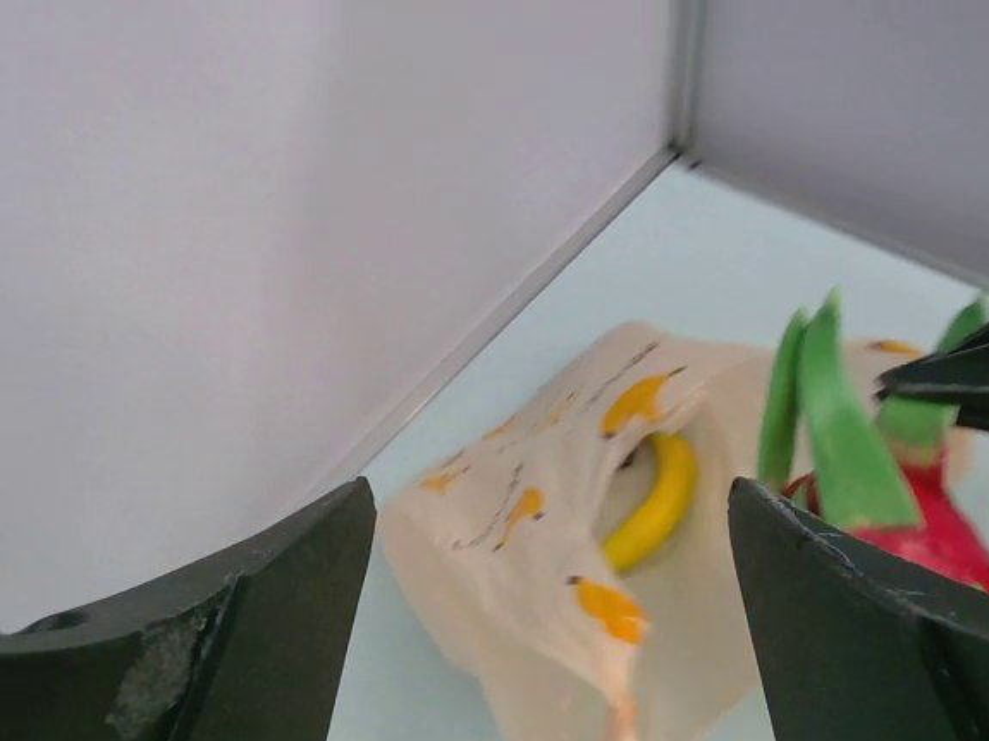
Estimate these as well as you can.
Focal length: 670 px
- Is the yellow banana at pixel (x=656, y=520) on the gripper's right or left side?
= right
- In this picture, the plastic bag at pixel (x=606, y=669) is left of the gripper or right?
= right
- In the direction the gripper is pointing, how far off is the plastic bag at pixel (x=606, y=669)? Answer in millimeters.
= 11
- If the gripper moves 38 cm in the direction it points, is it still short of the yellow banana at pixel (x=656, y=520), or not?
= no
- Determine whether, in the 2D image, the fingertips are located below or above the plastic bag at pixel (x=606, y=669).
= above
